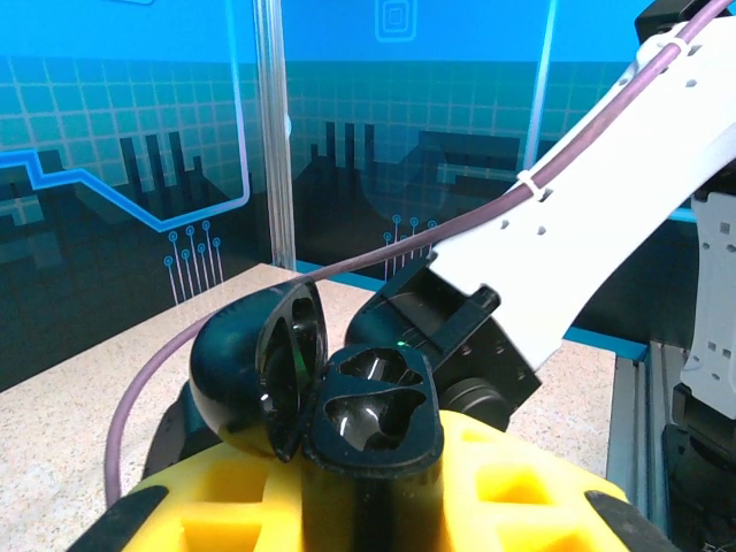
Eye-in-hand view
1. Estimate how far from the lens point [569, 382] is.
61.1 cm
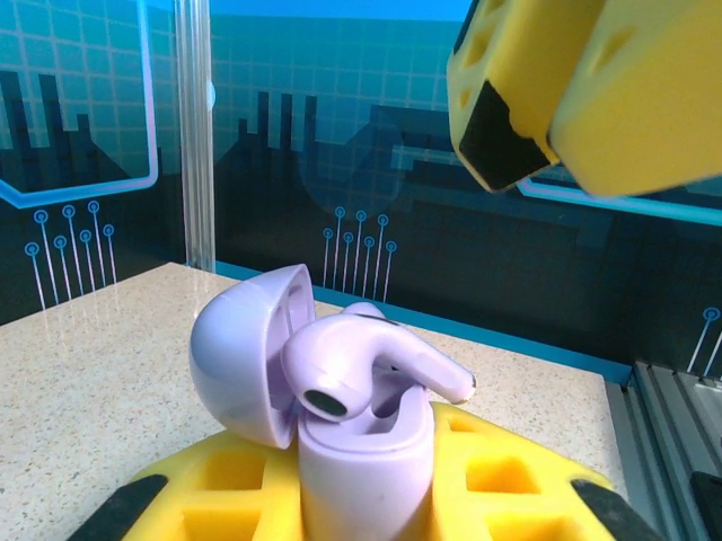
2. Estimate how far from the lens point [265, 438] is.
6.2 cm
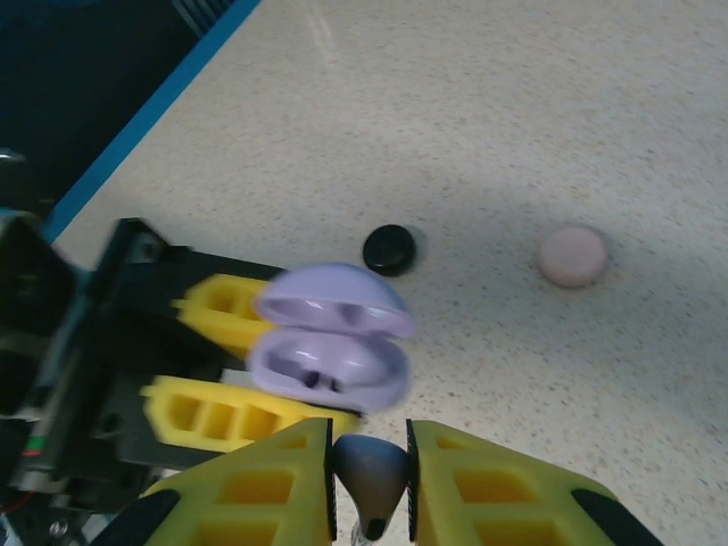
3. Estimate how far from the lens point [245, 221] is.
49.0 cm
